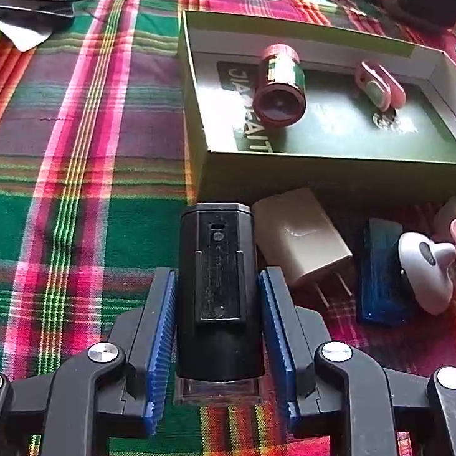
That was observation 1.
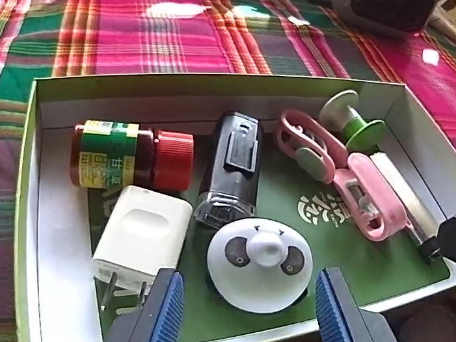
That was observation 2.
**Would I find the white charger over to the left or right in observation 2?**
Left.

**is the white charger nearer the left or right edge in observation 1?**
Right.

